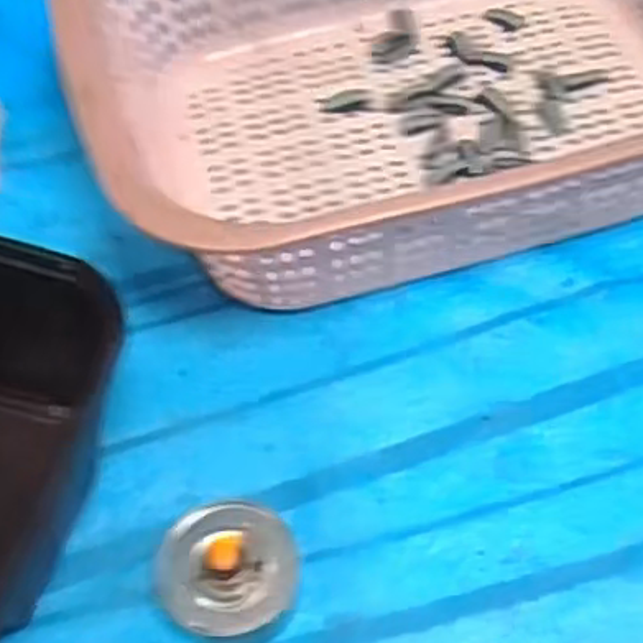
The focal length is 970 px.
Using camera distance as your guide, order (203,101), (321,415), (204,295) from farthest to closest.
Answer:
(203,101), (204,295), (321,415)

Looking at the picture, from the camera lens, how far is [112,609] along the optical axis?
43.9cm

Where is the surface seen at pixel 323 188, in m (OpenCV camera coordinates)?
(0.002, -0.077, 0.571)

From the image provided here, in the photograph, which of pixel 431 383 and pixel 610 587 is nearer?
pixel 610 587

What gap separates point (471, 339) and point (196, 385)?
147mm

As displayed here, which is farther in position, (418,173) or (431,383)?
(418,173)

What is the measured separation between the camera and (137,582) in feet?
1.46

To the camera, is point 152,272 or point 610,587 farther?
point 152,272

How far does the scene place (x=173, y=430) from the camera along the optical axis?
19.38 inches

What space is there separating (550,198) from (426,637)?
22.3cm

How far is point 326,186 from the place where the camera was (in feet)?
1.87

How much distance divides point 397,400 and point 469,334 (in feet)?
0.18

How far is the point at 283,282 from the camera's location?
0.49 metres

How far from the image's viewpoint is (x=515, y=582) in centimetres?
44.0

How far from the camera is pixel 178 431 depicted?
49.2 cm

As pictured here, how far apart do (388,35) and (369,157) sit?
10.7 centimetres

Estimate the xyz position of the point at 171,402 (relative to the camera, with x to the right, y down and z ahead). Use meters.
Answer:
(-0.076, 0.042, 0.503)

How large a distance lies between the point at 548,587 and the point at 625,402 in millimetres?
110

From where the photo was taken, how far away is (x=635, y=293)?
527 mm

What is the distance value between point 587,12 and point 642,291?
0.22 m

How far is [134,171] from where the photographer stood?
1.473 feet

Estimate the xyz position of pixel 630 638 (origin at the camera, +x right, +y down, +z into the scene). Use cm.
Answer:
(13.8, 14.2, 41.9)

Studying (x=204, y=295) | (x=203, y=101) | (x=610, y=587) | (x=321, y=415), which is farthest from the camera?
(x=203, y=101)
